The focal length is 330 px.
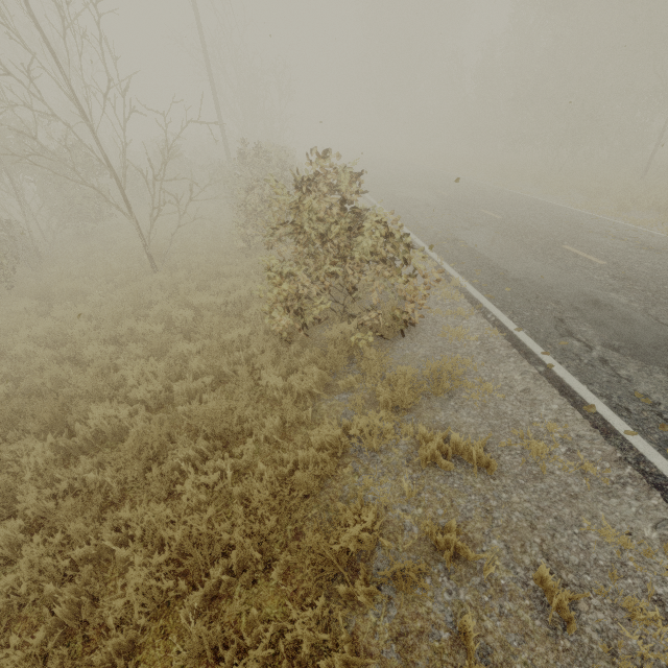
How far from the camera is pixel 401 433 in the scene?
15.2ft

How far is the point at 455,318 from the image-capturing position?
23.6ft

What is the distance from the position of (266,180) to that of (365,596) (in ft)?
18.7

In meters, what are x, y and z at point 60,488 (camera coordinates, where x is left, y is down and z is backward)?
(3.31, 1.87, -4.04)

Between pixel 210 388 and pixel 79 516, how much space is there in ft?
8.02

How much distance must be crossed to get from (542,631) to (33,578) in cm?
470

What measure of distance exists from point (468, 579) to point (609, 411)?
123 inches

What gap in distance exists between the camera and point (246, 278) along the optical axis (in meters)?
9.55

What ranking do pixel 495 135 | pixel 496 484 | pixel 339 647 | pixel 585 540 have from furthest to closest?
pixel 495 135
pixel 496 484
pixel 585 540
pixel 339 647

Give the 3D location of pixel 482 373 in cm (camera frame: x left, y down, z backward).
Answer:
(-251, 66, -564)

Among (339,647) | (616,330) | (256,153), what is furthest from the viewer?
(256,153)

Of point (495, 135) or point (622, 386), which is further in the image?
point (495, 135)

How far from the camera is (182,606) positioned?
303cm

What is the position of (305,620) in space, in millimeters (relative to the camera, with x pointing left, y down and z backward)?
(258, 2577, -3004)

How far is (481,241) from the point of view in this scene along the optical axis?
10.6m

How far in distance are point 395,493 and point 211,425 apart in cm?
264

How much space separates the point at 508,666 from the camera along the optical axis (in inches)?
104

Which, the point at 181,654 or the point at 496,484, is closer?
the point at 181,654

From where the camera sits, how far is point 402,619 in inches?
116

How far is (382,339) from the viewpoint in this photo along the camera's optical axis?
22.0ft

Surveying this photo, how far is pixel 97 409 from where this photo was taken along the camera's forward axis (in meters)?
5.11
